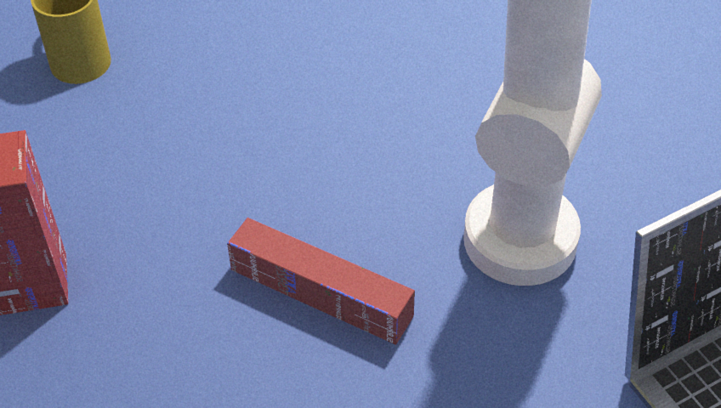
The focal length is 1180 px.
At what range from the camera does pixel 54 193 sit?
4.224ft

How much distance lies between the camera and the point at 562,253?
1185 mm

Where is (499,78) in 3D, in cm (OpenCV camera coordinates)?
(16.4, -14.8, 139.4)

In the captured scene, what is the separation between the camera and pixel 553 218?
1171 mm

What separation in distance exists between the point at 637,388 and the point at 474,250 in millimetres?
212

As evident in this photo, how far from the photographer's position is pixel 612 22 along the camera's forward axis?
1.455 metres

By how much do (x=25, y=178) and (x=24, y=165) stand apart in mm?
15

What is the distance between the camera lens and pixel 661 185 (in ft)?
4.220

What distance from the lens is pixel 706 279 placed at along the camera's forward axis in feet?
3.561

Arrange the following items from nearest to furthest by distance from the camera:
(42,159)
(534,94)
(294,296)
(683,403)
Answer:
(534,94) → (683,403) → (294,296) → (42,159)

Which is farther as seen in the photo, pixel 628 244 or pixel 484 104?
pixel 484 104

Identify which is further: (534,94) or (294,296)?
(294,296)

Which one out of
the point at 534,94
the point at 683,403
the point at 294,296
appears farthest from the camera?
the point at 294,296

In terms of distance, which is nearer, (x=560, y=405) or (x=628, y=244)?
(x=560, y=405)

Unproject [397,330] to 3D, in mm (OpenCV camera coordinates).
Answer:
(36, 122, 1141)

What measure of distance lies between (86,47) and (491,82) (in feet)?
1.545

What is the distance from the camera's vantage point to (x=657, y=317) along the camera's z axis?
108.0cm

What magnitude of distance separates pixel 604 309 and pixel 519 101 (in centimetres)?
26.3

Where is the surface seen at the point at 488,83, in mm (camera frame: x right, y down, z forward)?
(150, -141, 1389)

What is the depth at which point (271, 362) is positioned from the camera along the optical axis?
1.147 meters

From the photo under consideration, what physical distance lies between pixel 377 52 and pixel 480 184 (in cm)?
23.7

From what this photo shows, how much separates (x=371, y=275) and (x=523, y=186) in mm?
171

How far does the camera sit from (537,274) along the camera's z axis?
1.184 m
